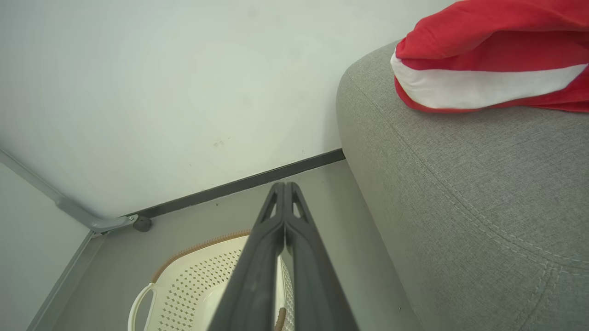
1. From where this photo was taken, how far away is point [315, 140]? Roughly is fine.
691 millimetres
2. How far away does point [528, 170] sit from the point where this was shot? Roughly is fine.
170 millimetres
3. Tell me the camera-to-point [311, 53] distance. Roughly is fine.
524 millimetres
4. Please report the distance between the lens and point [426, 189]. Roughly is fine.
226 millimetres
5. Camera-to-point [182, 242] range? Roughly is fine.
728 millimetres
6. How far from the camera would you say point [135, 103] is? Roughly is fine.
584 millimetres
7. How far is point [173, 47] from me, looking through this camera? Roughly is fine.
502 millimetres
